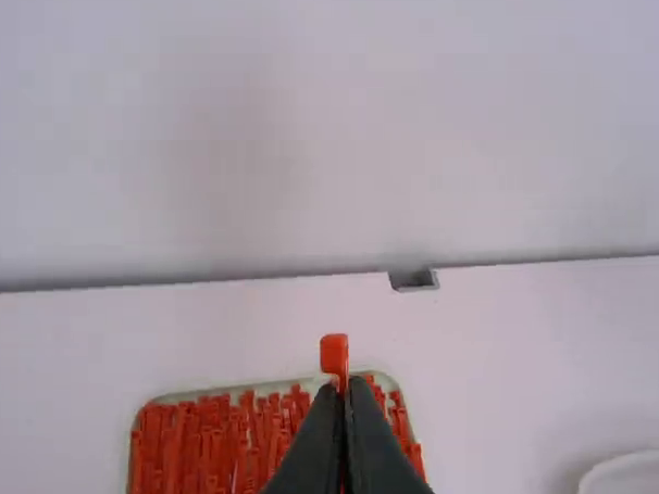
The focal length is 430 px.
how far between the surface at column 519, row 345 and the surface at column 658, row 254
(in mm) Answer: 365 millimeters
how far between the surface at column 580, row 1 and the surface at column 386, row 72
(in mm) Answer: 160 millimeters
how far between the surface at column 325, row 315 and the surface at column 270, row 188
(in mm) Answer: 164 millimeters
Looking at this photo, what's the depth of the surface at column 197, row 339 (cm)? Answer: 45.2 centimeters
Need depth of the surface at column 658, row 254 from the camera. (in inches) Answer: 26.6 inches
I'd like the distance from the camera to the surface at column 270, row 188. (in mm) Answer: 425 millimeters
